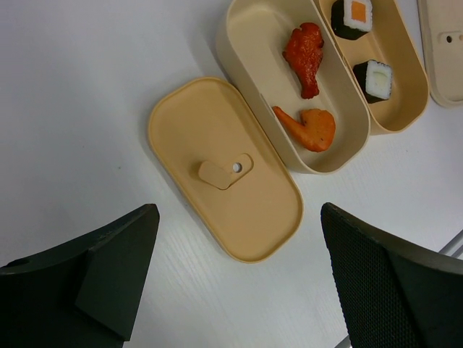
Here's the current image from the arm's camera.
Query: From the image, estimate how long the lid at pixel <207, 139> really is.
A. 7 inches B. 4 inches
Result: A
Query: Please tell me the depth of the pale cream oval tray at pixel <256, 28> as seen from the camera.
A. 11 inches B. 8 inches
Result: A
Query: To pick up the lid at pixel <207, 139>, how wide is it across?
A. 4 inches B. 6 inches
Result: A
